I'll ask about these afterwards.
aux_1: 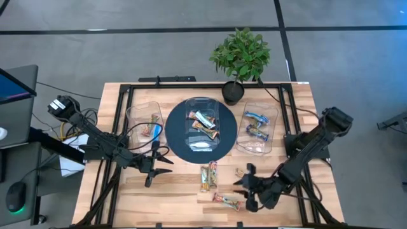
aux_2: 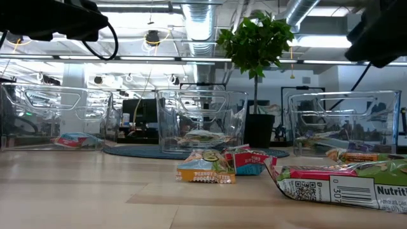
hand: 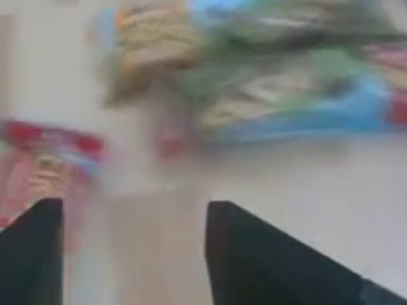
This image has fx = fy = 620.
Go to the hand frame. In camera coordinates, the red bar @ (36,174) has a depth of 0.214 meters.
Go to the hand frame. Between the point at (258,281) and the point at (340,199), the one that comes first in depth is the point at (258,281).
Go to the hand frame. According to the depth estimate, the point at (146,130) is 0.243 meters from the camera.
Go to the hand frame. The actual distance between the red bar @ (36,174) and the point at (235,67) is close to 0.084 meters.
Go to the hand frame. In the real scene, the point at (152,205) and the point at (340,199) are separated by 0.065 meters, point to point.
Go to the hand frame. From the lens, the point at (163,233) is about 0.222 meters away.
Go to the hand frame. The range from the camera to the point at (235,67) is 0.236 meters.
